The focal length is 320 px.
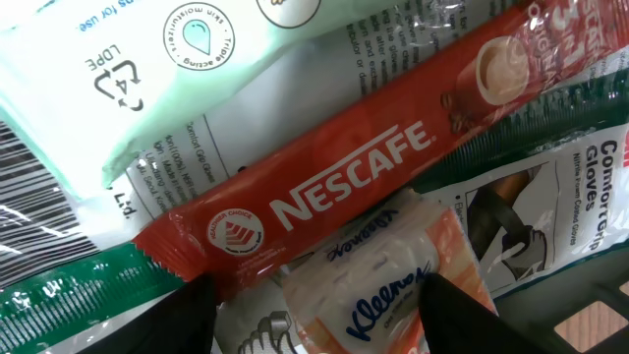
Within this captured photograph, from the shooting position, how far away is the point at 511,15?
81 mm

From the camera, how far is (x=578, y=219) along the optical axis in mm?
132

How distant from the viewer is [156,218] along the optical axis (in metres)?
0.082

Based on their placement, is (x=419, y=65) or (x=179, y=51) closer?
(x=179, y=51)

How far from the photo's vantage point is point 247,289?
0.097 metres

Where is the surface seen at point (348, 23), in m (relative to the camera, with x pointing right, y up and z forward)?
(0.007, 0.035, 0.072)

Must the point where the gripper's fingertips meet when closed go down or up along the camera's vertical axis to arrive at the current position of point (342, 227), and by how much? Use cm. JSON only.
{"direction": "up", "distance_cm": 1.9}

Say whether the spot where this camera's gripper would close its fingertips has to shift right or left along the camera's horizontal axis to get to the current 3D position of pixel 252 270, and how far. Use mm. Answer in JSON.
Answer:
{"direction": "left", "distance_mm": 17}

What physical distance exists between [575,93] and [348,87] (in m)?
0.086

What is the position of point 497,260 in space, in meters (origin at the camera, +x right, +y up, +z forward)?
(0.072, -0.033, 0.126)

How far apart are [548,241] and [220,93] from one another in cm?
14.0

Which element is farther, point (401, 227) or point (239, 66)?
point (401, 227)

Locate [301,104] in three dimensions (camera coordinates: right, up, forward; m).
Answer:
(-0.004, 0.019, 0.085)

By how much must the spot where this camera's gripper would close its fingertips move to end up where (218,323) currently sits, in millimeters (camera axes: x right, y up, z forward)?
(-29, -12, 4)

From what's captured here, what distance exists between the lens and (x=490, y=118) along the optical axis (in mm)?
88

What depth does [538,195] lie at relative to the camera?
0.397 feet

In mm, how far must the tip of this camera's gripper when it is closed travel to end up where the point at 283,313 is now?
15

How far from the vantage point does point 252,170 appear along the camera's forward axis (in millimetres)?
81

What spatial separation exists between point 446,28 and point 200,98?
66 mm

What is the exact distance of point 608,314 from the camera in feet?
0.451

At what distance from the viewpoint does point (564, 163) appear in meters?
0.120

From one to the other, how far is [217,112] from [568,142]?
0.406 feet

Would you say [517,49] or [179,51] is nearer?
[179,51]

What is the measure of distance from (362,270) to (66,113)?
7.5 cm

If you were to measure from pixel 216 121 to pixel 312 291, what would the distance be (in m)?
0.050
